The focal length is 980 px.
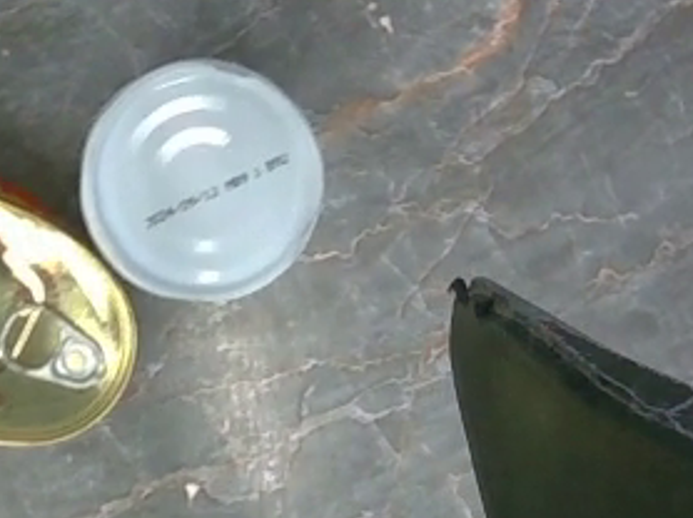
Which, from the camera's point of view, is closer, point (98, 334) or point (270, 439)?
point (98, 334)

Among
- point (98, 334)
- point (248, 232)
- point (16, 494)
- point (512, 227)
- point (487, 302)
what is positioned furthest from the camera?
point (512, 227)

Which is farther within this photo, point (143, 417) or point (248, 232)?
point (143, 417)

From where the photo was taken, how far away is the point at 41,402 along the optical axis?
0.282m

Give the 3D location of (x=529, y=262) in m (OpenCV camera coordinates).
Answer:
(0.062, 0.001, 0.354)

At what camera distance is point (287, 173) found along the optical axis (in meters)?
0.260

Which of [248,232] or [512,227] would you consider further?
[512,227]

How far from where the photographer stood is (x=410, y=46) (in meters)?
0.334

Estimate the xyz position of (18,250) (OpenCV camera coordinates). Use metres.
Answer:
(-0.095, -0.002, 0.273)

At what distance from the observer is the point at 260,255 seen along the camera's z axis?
0.261 meters

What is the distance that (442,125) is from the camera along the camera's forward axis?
1.118ft

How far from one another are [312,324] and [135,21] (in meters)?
0.119

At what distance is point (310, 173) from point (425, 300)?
0.333 ft

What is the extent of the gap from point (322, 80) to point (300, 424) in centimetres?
11.9

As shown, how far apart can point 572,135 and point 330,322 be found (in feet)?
0.348

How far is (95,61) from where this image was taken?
1.021 feet

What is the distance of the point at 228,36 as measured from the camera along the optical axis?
0.320 metres

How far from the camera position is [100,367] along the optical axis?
0.932ft

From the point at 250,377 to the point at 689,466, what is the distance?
0.258 metres

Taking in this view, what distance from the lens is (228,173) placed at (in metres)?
0.256

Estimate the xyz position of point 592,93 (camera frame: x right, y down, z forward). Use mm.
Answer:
(84, -58, 351)

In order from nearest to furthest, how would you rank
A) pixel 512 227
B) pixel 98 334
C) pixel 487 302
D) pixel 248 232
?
1. pixel 487 302
2. pixel 248 232
3. pixel 98 334
4. pixel 512 227

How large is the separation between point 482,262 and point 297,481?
0.100 meters
